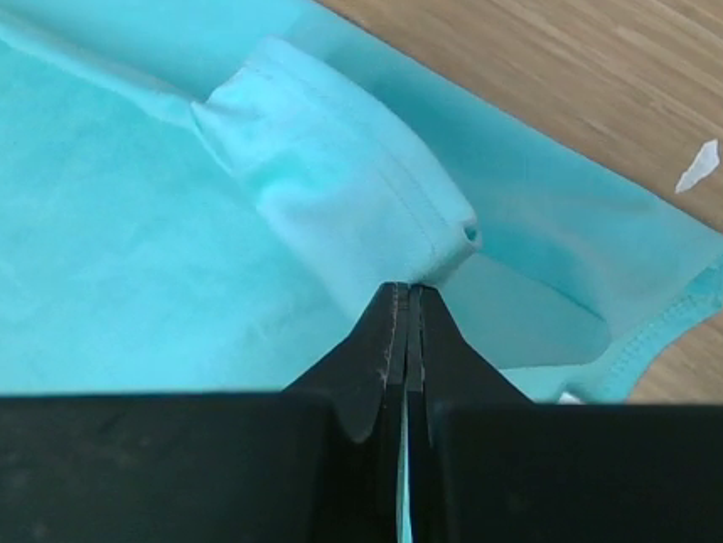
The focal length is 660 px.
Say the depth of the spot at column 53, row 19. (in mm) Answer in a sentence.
The range from the camera to the spot at column 53, row 19 is 348 mm.
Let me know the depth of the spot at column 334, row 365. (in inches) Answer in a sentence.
Looking through the camera, the spot at column 334, row 365 is about 3.8 in away.
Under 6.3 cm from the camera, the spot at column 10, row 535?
yes
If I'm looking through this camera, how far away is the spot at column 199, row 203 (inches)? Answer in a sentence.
The spot at column 199, row 203 sits 13.1 in from the camera.
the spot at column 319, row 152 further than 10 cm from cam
yes
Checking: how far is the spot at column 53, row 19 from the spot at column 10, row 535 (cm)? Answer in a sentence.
Going straight from the spot at column 53, row 19 to the spot at column 10, row 535 covers 37.5 cm.
